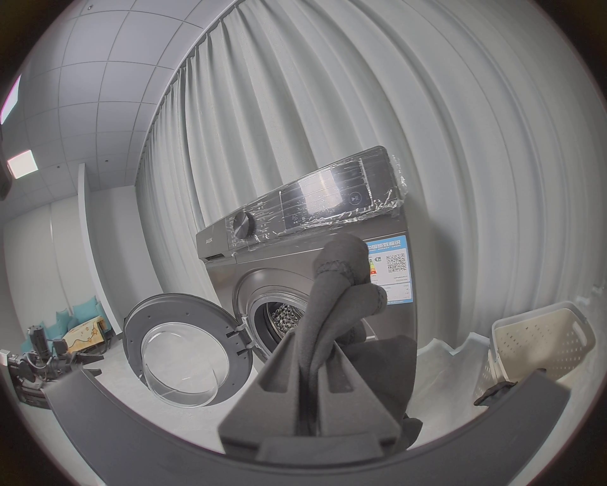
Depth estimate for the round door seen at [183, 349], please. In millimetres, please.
It's roughly 385 mm from the lens.
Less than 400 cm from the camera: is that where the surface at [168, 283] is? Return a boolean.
true
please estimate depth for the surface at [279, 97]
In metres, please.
The camera is 0.689 m from the surface at [279, 97].
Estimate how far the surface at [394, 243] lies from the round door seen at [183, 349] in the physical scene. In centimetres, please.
Best guess: 63.5 cm.
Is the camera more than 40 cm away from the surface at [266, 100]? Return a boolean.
true
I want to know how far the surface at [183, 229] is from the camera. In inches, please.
Approximately 56.2 in.
